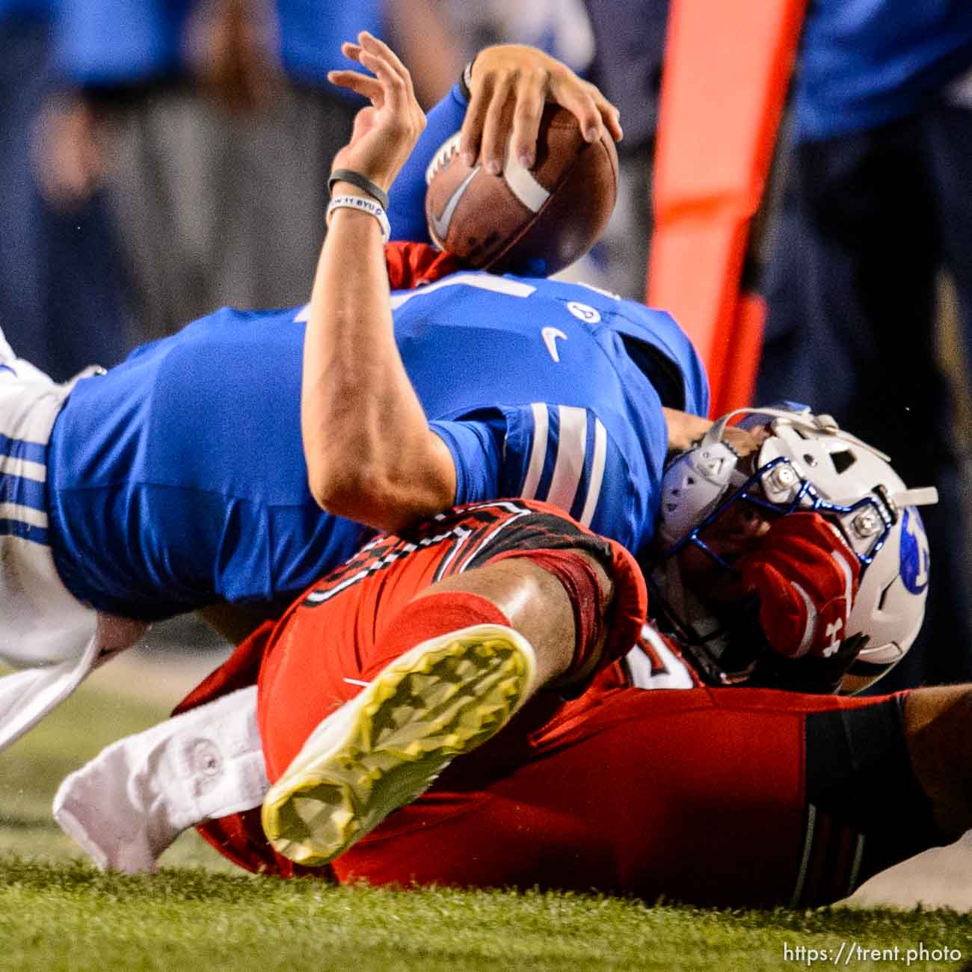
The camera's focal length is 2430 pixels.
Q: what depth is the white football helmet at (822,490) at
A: 2.73m.
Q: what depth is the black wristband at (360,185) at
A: 2.40m.
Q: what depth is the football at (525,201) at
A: 2.70m.
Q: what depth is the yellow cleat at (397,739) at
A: 2.00m.
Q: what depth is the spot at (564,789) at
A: 2.37m.
